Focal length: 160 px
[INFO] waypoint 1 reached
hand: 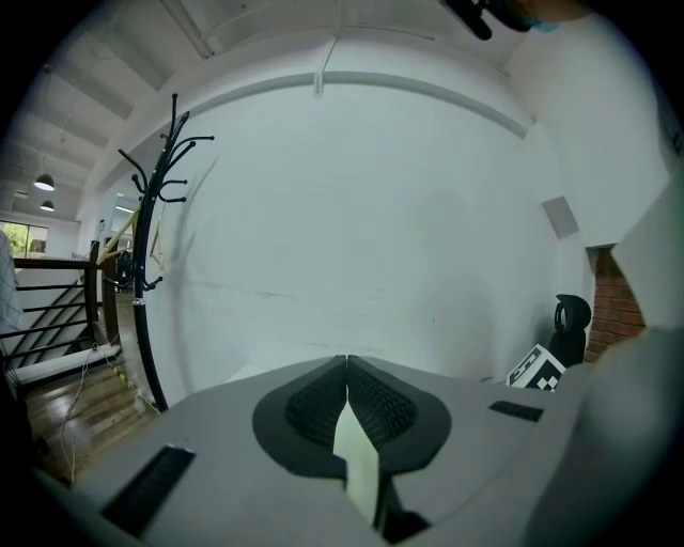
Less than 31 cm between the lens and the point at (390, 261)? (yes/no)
No
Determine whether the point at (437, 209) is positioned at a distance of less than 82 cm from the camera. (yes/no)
Yes
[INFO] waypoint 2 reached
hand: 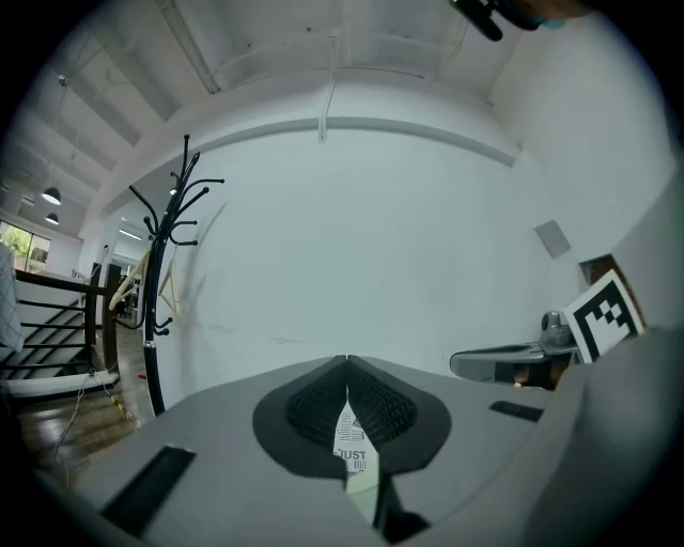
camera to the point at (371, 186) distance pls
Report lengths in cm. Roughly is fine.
64 cm
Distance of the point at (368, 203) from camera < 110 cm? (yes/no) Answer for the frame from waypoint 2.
Yes
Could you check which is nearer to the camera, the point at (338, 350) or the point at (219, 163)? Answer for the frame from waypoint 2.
The point at (338, 350)
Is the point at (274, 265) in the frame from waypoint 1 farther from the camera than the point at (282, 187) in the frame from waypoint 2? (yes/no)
No
